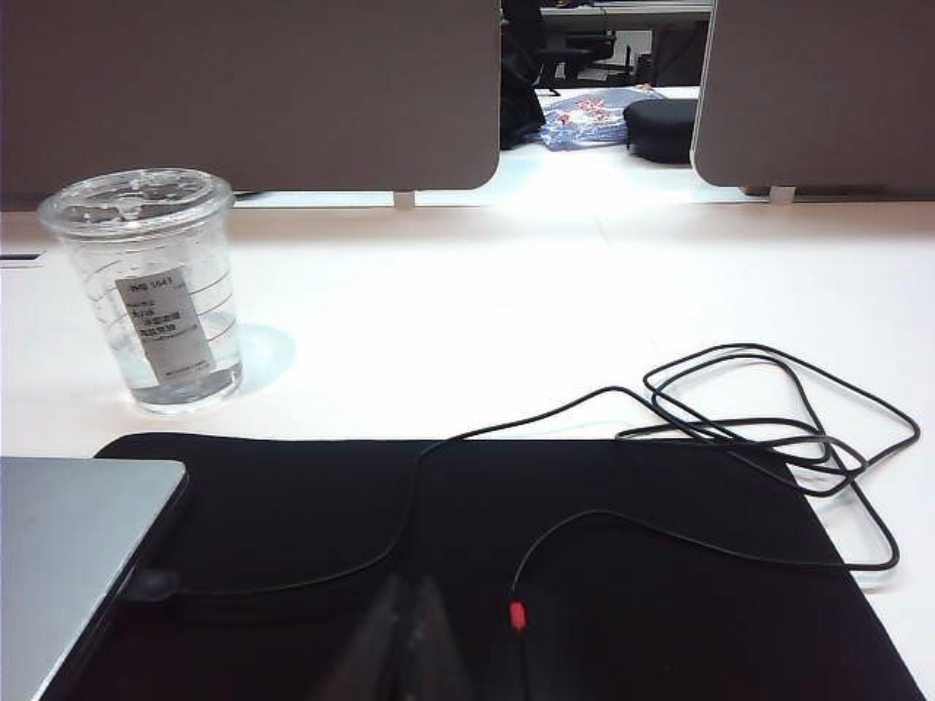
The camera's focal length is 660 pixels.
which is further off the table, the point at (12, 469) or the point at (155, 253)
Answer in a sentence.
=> It's the point at (155, 253).
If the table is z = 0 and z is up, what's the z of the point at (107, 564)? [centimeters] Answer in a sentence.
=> It's 2.5 centimetres up.
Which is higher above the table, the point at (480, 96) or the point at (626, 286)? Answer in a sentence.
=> It's the point at (480, 96).
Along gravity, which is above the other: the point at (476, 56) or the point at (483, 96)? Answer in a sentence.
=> The point at (476, 56) is higher.
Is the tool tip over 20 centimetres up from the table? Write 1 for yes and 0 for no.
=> 0
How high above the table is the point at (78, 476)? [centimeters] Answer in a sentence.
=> It's 2.6 centimetres up.
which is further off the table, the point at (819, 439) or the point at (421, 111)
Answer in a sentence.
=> The point at (421, 111) is higher.
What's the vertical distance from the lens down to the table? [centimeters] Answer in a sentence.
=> It's 22.6 centimetres up.
